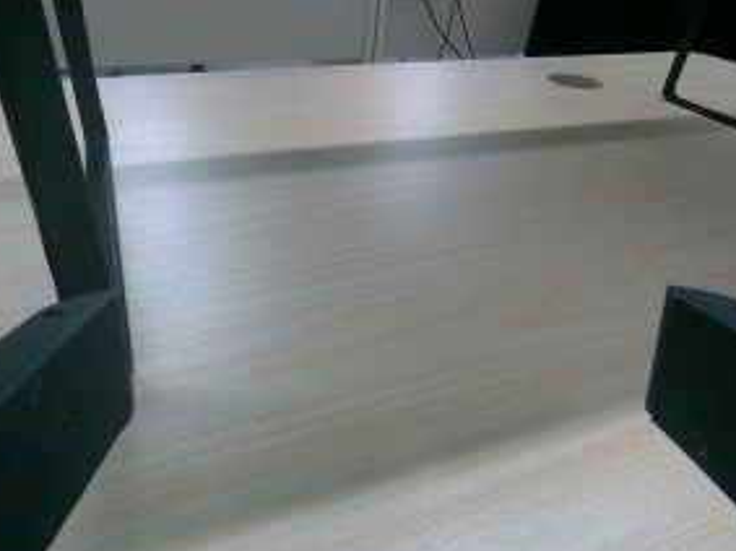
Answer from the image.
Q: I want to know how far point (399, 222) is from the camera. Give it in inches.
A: around 9.3 inches
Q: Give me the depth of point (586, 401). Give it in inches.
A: around 6.2 inches
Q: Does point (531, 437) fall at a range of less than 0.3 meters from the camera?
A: yes
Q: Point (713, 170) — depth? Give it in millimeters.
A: around 314 millimeters
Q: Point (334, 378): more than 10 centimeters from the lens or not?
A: yes
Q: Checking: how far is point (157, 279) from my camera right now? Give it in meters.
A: around 0.189 meters
